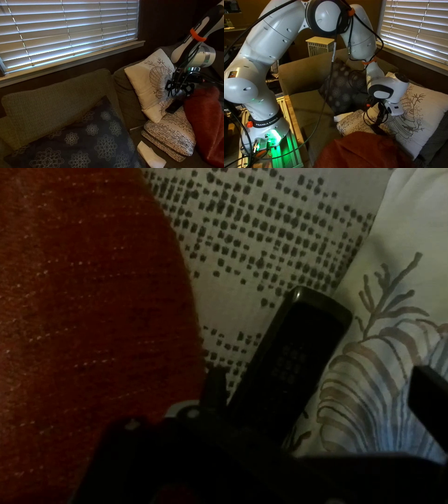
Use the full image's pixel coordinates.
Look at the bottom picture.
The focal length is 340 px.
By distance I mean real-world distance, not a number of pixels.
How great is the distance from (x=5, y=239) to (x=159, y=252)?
8.6 centimetres

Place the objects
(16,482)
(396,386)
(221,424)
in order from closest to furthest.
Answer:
(221,424)
(16,482)
(396,386)

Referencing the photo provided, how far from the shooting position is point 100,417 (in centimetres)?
18.8

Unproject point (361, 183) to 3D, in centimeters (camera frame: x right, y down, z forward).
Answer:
(10.1, -11.3, 24.5)

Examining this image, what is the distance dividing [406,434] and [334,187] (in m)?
0.177

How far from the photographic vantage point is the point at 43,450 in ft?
0.582

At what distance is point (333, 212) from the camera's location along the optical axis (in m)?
0.251

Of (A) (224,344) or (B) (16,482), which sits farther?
(A) (224,344)

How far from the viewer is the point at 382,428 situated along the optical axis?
0.664 feet

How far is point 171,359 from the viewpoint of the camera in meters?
0.214

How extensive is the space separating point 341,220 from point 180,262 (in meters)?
0.127

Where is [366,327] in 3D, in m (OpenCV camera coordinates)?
(0.103, -0.006, 0.239)

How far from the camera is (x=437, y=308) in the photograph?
20.2cm

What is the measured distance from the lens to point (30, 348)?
7.59 inches

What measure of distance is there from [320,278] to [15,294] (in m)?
0.200

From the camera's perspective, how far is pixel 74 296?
0.196 m

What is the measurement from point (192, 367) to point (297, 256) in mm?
113

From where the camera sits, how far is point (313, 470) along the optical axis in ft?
0.260

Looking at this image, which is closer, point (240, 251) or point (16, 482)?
point (16, 482)

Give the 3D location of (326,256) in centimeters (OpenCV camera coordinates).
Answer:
(7.8, -6.1, 25.6)

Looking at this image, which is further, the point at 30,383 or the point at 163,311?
the point at 163,311

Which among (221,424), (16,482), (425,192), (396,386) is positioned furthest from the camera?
(425,192)

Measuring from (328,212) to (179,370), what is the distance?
15.9 cm
